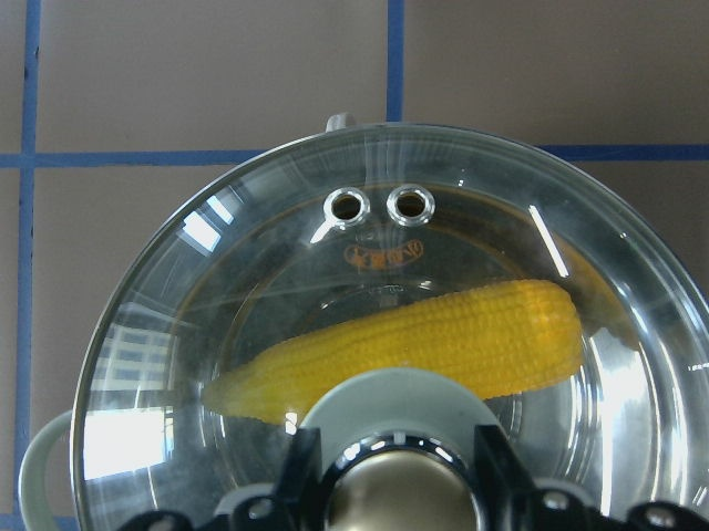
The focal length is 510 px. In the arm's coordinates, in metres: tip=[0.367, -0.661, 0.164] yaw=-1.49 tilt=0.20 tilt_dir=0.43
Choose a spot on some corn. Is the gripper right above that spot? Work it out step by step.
Corn: pixel (505, 337)
Going straight down, the gripper lands at: (395, 454)
Gap right in the picture ≈ 0.049 m
Gap up in the picture ≈ 0.032 m
Picture right, in the arm's axes = (cos(yaw), sin(yaw)) = (cos(-1.49), sin(-1.49)) = (0.081, -0.997)
Picture up, in the arm's axes = (-sin(yaw), cos(yaw)) = (0.997, 0.081)
Move = gap right · picture right + gap up · picture up = 0.049 · (0.081, -0.997) + 0.032 · (0.997, 0.081) = (0.036, -0.046) m
Goal = tip + move = (0.367, -0.661) + (0.036, -0.046) = (0.403, -0.707) m
Length of the move = √(0.036² + (-0.046)²) = 0.058 m
Lined up (within 0.02 m)? 0.058 ≥ 0.02, so no
